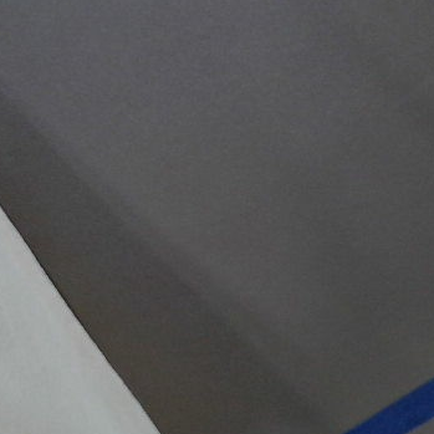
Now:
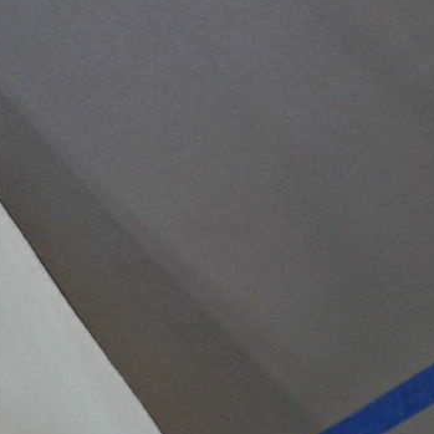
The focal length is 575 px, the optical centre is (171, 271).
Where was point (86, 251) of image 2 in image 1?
[92, 266]
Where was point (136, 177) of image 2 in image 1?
[141, 192]
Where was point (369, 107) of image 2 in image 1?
[371, 124]
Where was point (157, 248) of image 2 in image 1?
[162, 262]
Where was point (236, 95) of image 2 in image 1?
[240, 112]
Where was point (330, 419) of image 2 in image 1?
[333, 432]
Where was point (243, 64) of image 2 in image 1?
[246, 81]
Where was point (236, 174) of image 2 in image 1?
[240, 190]
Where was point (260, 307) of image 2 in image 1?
[264, 321]
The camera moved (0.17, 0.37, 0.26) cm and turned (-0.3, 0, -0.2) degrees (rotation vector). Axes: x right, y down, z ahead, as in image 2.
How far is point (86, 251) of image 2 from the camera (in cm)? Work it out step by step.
Match in image 1: (92, 266)
Lens distortion: small
Without the rotation = (92, 266) rotated by (0.3, 0, 0.2) degrees = (92, 263)
Parallax in y = 263 - 251 = 12 px
Pixels from centre = 263 - 271 = -8 px
Depth = (focal length * move down - pixels from centre * move ahead) / parallax = (575 * 0.37 - (-8) * 0.26) / 12 = (212.75 - (-2.08)) / 12 = 214.83 / 12 = 17.9 cm
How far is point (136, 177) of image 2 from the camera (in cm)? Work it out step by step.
Match in image 1: (141, 192)
Lens distortion: small
Without the rotation = (141, 192) rotated by (0.3, 0, 0.2) degrees = (141, 189)
Parallax in y = 189 - 177 = 12 px
Pixels from centre = 189 - 271 = -82 px
Depth = (focal length * move down - pixels from centre * move ahead) / parallax = (575 * 0.37 - (-82) * 0.26) / 12 = (212.75 - (-21.32)) / 12 = 234.07 / 12 = 19.5 cm
